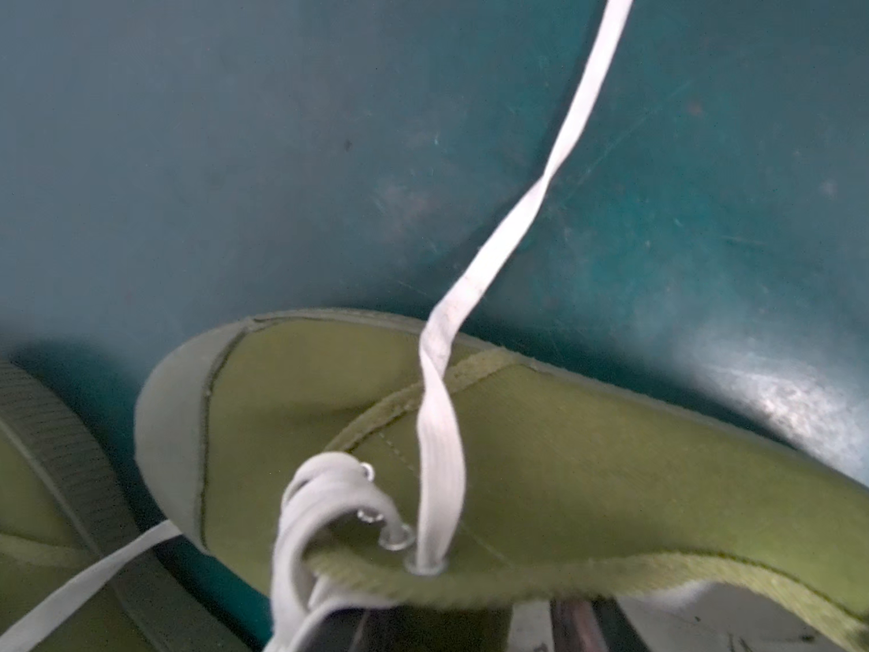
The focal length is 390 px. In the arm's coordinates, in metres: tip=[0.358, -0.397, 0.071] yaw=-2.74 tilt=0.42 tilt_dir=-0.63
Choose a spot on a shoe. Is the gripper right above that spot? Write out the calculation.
Shoe: at (25, 509)
Where the gripper would land: (505, 460)
Offset right in the picture ≈ -0.199 m
Offset up in the picture ≈ -0.023 m
Picture right, in the arm's axes = (cos(yaw), sin(yaw)) = (cos(-2.74), sin(-2.74)) = (-0.920, -0.391)
Picture up, in the arm's axes = (-sin(yaw), cos(yaw)) = (0.391, -0.920)
Move = offset right × picture right + offset up × picture up = -0.199 × (-0.920, -0.391) + (-0.023) × (0.391, -0.920) = (0.174, 0.099) m
Target = tip + move = (0.358, -0.397) + (0.174, 0.099) = (0.532, -0.298) m
Distance to move = √(0.174² + 0.099²) = 0.200 m
Lined up (within 0.02 m)? 0.200 ≥ 0.02, so no
